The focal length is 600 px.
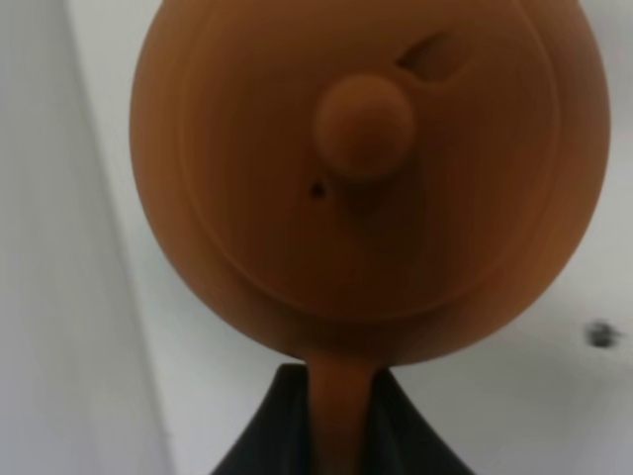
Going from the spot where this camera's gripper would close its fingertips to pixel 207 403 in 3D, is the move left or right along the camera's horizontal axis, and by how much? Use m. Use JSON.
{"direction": "left", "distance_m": 0.054}

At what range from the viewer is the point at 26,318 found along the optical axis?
276mm

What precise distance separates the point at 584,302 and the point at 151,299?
18.2cm

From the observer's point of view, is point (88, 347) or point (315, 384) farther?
point (88, 347)

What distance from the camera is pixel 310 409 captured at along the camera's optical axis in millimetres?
103

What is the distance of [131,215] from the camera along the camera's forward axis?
269 millimetres

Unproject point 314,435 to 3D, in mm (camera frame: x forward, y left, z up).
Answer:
(101, 1, -33)

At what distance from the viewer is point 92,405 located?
295 mm

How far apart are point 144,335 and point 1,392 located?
0.208 feet

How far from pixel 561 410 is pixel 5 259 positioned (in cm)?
23.5

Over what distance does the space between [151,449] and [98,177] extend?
0.13m

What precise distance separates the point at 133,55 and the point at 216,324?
0.12 m

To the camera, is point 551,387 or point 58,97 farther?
point 58,97

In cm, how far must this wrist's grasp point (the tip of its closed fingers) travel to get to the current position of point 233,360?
13.3

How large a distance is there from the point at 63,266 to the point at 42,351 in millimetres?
41

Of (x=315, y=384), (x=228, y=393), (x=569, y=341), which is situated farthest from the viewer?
(x=228, y=393)

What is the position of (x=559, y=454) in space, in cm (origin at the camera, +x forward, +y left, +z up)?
(18.0, -7.0, -6.3)

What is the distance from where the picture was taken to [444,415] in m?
0.20

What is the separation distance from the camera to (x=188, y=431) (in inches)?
10.79

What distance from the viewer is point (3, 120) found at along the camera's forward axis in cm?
27.8

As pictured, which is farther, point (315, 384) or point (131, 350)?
point (131, 350)

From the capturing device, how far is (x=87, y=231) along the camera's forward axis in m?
0.29

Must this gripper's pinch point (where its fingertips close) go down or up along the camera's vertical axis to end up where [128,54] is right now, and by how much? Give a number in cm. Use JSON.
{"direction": "up", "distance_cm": 10.7}

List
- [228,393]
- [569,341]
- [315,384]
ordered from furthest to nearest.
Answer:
[228,393] > [569,341] > [315,384]

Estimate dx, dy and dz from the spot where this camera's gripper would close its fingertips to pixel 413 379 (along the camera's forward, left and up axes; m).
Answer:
(0.079, -0.027, -0.016)

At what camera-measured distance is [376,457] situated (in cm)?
9.5

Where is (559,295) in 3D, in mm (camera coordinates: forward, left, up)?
(172, -67, -15)
